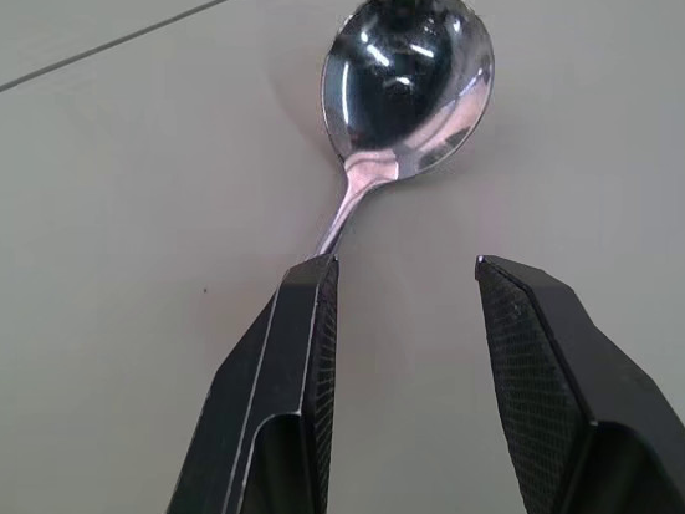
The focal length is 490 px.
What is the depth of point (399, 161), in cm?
12.4
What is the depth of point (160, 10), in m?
0.158
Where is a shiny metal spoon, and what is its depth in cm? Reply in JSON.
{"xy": [408, 65], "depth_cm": 12.4}
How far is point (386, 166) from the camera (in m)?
0.125
